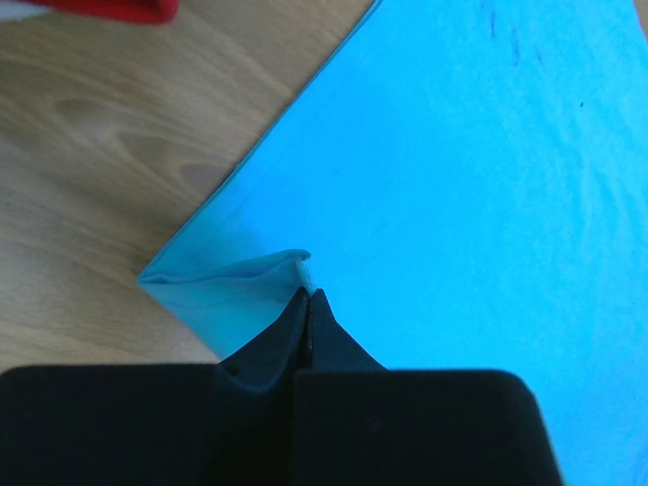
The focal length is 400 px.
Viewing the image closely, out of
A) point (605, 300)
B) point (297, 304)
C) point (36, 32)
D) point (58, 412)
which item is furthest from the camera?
point (605, 300)

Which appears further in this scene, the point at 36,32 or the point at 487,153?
the point at 487,153

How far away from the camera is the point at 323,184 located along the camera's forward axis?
0.688 ft

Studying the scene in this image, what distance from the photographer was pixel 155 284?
0.588 feet

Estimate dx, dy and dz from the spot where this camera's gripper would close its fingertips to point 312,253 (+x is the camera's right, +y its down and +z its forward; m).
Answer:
(-0.001, -0.016, 0.066)

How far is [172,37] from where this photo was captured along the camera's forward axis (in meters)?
0.17

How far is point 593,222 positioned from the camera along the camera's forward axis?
324 mm

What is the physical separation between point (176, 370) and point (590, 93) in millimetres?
350

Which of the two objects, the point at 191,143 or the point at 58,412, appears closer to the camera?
the point at 58,412

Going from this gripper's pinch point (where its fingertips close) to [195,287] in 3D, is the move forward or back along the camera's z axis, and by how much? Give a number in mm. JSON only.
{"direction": "forward", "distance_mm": 29}

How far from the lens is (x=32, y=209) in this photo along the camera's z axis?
157 mm

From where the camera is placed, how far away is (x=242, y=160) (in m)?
0.19

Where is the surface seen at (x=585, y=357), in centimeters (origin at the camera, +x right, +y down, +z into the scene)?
(24.0, 10.2, 36.3)

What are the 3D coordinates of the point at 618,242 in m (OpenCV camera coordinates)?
(0.257, -0.005, 0.346)

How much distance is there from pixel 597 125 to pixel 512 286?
14.0 cm

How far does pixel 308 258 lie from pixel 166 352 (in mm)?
92

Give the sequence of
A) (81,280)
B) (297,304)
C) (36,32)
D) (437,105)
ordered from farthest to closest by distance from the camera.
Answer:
(437,105), (81,280), (36,32), (297,304)

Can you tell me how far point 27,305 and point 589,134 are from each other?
367 mm

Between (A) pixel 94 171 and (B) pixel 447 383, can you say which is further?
(A) pixel 94 171

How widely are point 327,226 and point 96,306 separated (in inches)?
4.60

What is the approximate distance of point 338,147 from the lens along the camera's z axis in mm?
209

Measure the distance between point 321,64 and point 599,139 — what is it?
0.787 feet

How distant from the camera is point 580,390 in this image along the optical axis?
37.1cm

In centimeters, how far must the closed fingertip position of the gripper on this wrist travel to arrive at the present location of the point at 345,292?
8.4

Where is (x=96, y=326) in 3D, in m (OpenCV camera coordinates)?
(-0.103, 0.035, 0.177)

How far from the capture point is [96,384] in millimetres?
33

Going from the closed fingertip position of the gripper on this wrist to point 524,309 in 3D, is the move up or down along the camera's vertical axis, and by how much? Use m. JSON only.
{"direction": "down", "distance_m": 0.029}
